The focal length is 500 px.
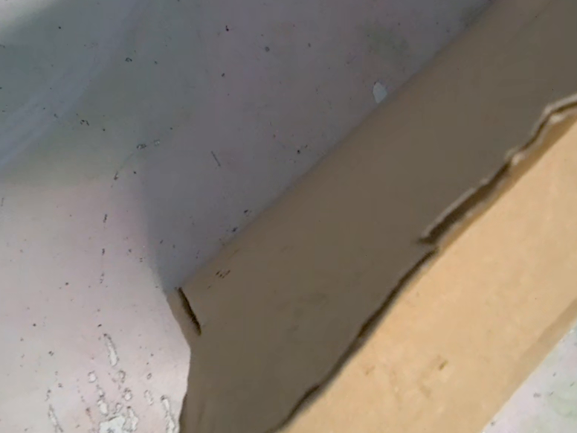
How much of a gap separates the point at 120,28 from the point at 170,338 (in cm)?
17.0

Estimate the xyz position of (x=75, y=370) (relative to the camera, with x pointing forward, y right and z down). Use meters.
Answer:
(0.266, -0.116, 0.077)

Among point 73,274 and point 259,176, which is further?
point 259,176

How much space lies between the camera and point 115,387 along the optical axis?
0.886ft

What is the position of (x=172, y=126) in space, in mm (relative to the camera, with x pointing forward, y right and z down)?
(285, -70, -49)

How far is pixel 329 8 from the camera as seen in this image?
0.312m

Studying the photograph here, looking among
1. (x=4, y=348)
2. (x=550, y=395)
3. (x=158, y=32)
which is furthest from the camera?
(x=550, y=395)

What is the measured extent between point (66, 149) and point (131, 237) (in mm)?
59

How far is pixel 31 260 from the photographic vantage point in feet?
0.865

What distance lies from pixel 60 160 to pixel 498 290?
231mm

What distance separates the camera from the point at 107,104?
27.8cm

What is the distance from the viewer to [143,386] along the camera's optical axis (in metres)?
0.273

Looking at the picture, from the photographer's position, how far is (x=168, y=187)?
0.282 metres

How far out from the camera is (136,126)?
28.0cm

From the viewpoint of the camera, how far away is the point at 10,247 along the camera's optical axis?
0.262 metres

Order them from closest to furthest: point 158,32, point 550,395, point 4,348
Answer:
point 4,348 < point 158,32 < point 550,395

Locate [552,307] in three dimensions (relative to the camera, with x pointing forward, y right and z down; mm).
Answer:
(146, 71, 23)

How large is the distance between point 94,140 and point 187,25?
84 millimetres

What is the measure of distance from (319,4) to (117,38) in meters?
0.126

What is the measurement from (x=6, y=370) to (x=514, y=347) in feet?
0.801

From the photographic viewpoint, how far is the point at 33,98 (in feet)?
0.881

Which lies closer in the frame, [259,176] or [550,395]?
[259,176]

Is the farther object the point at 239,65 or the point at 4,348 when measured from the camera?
the point at 239,65
